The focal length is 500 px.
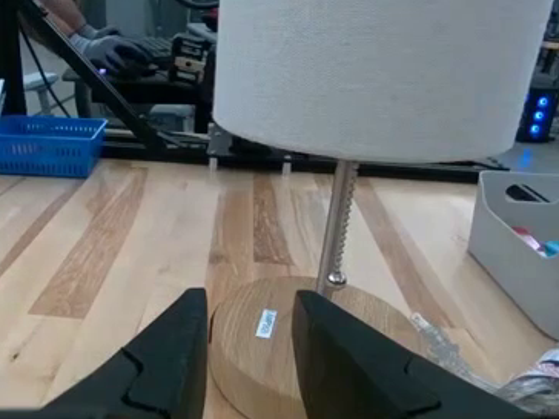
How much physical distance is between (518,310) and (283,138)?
1.094 feet

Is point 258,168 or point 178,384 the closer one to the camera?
point 178,384

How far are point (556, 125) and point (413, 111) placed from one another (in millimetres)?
5542

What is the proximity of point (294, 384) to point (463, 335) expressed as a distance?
0.190 m

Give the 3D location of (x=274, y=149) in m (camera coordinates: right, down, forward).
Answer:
(-0.011, -0.089, 0.759)

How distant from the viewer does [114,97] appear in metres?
0.696

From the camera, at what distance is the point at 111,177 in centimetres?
64.8

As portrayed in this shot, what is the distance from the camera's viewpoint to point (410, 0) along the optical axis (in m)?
0.198

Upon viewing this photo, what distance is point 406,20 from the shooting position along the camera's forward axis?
0.202 metres

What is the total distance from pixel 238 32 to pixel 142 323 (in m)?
0.231

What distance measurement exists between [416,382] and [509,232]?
1.497ft

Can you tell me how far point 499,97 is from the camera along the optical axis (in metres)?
0.226

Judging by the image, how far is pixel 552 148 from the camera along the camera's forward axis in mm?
4707

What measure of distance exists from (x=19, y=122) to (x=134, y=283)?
0.421m

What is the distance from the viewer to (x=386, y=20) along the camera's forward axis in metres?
0.201

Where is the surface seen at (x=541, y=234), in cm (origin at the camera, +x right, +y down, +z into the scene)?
(27.8, 2.7, 58.5)

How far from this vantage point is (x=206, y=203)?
601mm

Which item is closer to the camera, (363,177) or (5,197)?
(5,197)

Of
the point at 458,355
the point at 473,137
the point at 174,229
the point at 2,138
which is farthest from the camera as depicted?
the point at 2,138

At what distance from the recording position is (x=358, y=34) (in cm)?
20.4

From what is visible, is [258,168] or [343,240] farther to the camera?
[258,168]

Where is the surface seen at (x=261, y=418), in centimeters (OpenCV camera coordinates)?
(-1.1, 12.2, 28.9)

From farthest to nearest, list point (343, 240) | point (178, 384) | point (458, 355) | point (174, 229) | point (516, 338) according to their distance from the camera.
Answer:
point (174, 229)
point (516, 338)
point (458, 355)
point (343, 240)
point (178, 384)
